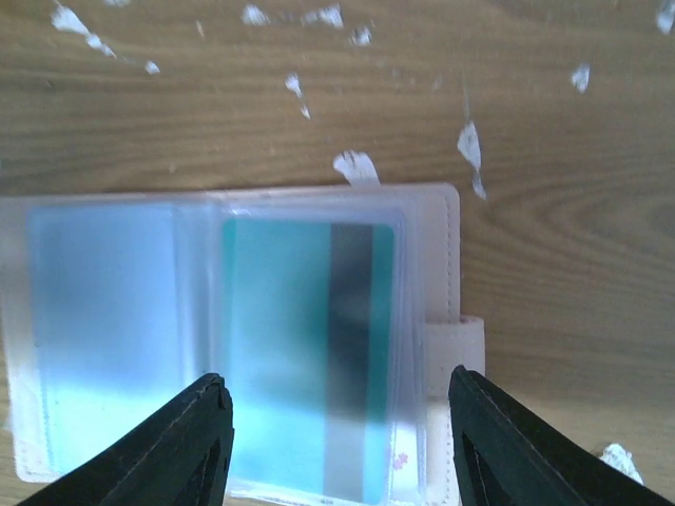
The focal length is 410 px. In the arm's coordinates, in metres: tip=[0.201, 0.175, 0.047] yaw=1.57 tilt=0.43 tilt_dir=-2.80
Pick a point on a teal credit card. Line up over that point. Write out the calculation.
Teal credit card: pixel (310, 284)
Spot straight below the gripper: (355, 359)
Offset right in the picture: about -0.013 m
Offset up in the picture: about 0.023 m
Picture right, in the arm's axes = (cos(yaw), sin(yaw)) = (cos(1.57), sin(1.57)) = (0.001, 1.000)
Picture up, in the arm's axes = (-sin(yaw), cos(yaw)) = (-1.000, 0.001)
Move = offset right * picture right + offset up * picture up = -0.013 * (0.001, 1.000) + 0.023 * (-1.000, 0.001) = (-0.023, -0.013) m
New position = tip + move = (0.201, 0.175) + (-0.023, -0.013) = (0.178, 0.162) m
Length of the move = sqrt((-0.023)^2 + (-0.013)^2) = 0.026 m
Already lined up (within 0.02 m)? 0.026 >= 0.02, so no
